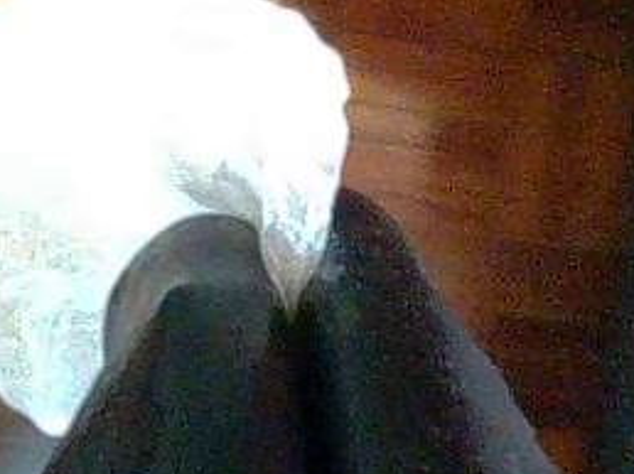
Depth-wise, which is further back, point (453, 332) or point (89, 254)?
point (89, 254)

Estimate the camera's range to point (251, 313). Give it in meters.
0.068 meters

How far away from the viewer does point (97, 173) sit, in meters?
0.103 meters

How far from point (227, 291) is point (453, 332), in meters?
0.017 meters

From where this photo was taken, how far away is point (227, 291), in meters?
0.069 meters

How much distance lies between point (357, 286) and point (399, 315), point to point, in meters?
0.004 meters

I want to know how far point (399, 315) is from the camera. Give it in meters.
0.071 meters

